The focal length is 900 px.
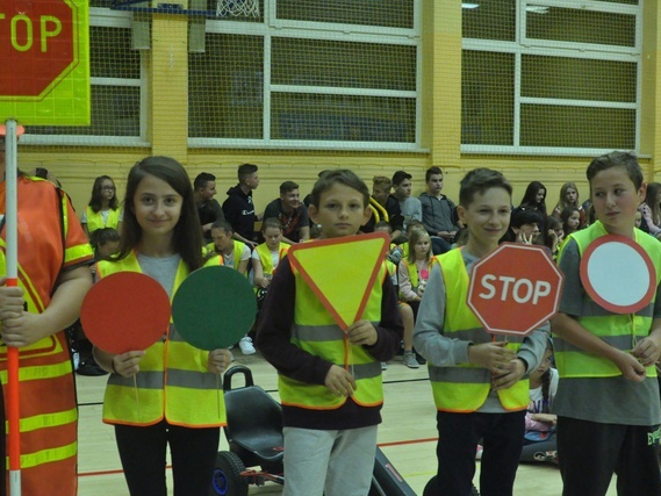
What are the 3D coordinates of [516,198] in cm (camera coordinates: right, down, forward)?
(258, -69, 1257)

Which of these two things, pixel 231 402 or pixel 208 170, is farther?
pixel 208 170

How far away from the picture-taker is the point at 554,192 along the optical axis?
1283 cm

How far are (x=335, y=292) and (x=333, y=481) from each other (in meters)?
0.60

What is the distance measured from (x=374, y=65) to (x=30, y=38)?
9.94m

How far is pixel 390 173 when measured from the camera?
11.7 m

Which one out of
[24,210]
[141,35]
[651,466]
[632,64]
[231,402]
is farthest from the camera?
[632,64]

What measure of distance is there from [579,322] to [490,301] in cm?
32

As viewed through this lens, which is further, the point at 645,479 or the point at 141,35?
the point at 141,35

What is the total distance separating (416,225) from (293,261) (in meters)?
6.26

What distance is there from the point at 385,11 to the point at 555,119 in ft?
10.2

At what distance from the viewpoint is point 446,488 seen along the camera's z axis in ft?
9.66

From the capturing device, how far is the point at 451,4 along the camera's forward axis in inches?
468

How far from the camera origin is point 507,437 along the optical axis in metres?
2.95

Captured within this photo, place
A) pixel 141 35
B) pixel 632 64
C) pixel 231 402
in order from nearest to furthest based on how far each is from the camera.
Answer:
pixel 231 402
pixel 141 35
pixel 632 64

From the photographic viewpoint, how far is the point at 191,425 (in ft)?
8.54

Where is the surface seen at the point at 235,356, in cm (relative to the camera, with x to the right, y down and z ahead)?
(-93, 105, 873)

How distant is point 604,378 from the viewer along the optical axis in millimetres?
2886

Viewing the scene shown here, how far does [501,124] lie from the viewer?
12715mm

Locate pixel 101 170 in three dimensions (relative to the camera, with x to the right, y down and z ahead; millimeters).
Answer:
(-2630, -895, 10255)

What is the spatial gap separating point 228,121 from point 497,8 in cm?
430

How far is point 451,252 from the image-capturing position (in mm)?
3086

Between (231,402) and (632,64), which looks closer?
(231,402)
